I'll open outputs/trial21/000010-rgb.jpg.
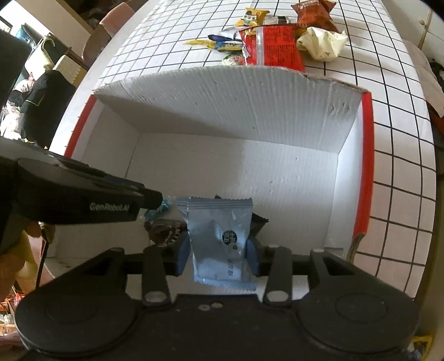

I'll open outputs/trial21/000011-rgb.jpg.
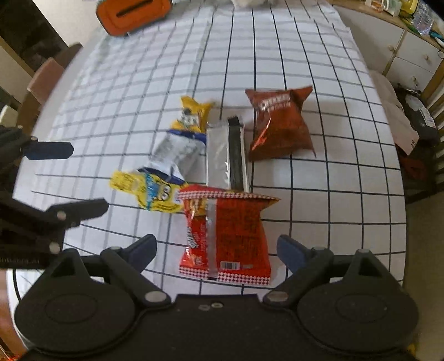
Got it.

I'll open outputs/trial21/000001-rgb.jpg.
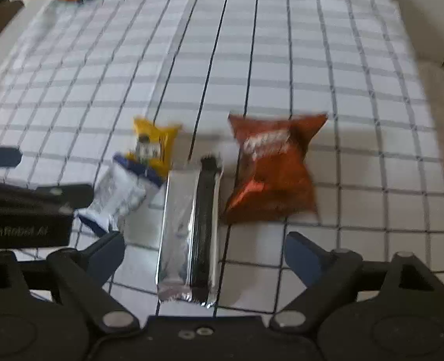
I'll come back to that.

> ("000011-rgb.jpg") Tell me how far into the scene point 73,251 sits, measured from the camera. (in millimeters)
76 millimeters
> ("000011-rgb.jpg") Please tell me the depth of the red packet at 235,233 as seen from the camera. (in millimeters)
189 millimeters
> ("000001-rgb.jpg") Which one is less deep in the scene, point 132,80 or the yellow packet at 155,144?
The yellow packet at 155,144
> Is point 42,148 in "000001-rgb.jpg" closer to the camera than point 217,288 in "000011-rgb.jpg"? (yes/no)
No
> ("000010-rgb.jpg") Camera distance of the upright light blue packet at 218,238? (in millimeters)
129 millimeters
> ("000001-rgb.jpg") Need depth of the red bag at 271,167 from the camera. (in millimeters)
214 millimeters
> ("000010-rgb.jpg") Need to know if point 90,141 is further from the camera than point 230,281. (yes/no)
Yes
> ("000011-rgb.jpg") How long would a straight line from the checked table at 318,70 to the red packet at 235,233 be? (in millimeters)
302 millimeters
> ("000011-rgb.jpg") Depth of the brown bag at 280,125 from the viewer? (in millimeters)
211 millimeters
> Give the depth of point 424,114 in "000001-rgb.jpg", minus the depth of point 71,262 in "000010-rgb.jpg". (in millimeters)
69 millimeters
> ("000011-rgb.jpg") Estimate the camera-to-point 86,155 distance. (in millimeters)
303 millimeters
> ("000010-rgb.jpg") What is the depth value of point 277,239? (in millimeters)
196 millimeters
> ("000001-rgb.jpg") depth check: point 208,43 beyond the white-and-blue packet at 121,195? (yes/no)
Yes
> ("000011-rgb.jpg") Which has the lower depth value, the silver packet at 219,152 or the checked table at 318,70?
The silver packet
